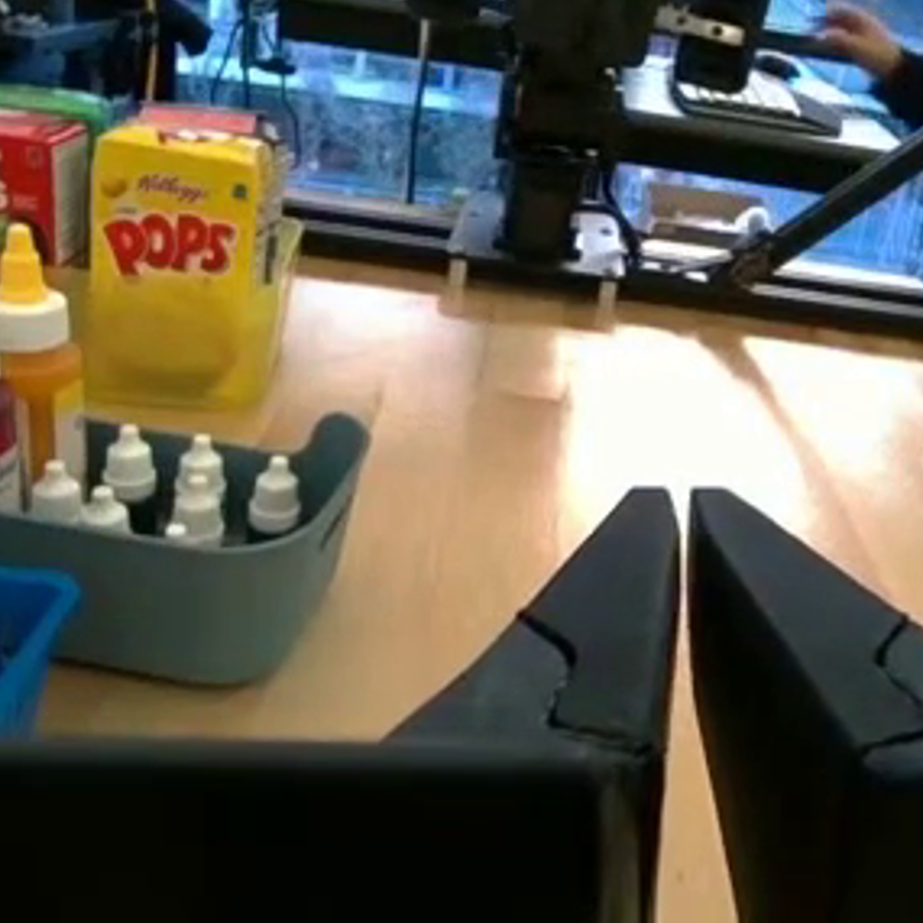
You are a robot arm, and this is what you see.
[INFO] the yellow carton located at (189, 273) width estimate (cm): 8.6
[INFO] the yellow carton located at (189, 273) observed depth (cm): 49.0
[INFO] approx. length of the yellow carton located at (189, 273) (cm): 13.1
